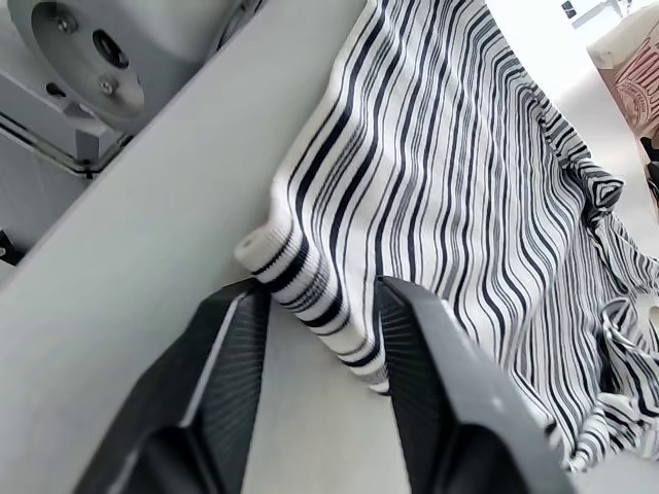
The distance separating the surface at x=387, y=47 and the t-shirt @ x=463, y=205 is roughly 87 millimetres.
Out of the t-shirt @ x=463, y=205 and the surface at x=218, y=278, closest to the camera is the surface at x=218, y=278.
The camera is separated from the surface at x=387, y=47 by 155 millimetres.
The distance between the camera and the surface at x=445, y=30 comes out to 201 millimetres.
